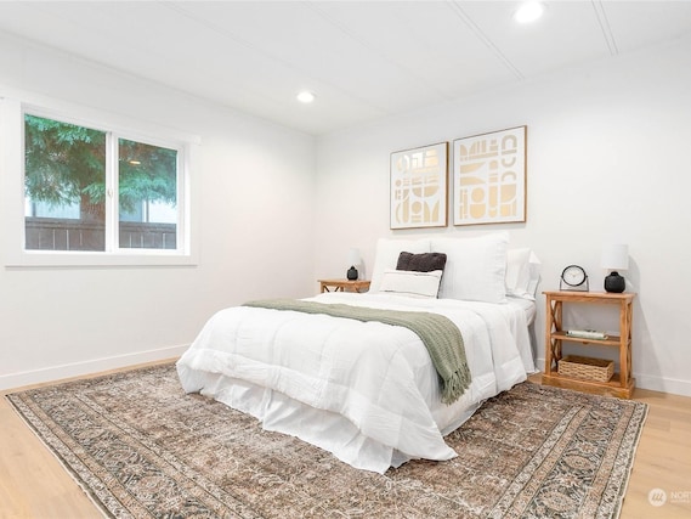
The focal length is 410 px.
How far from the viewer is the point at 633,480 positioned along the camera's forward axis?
169 centimetres

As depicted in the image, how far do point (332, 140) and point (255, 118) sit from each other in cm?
97

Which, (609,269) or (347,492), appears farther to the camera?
(609,269)

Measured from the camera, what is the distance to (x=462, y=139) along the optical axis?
3.87 m

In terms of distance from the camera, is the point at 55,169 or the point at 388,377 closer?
the point at 388,377

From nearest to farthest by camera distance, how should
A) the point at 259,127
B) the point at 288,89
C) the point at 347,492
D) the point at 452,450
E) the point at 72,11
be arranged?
1. the point at 347,492
2. the point at 452,450
3. the point at 72,11
4. the point at 288,89
5. the point at 259,127

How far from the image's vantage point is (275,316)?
241cm

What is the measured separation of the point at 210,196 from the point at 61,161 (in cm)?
124

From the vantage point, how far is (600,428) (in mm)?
2159

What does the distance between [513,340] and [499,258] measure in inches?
30.1

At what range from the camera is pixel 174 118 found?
12.5 ft

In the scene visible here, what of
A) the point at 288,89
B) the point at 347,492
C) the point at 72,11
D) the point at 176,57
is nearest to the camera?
the point at 347,492

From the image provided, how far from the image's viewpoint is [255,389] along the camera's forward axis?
239 cm

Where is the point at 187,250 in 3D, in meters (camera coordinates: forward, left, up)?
(3.96, 1.52, 0.08)

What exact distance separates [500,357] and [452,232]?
168cm

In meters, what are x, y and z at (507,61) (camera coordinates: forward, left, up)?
(3.18, -1.26, 1.54)

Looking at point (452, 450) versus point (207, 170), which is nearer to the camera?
point (452, 450)

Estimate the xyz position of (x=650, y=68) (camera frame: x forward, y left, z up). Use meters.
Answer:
(2.93, -2.20, 1.37)

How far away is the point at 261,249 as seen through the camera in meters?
4.57

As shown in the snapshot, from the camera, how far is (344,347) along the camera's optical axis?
1.92 metres

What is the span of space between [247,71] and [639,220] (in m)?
3.24

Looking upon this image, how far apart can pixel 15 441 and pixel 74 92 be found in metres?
2.51

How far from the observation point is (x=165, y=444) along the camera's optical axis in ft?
6.55
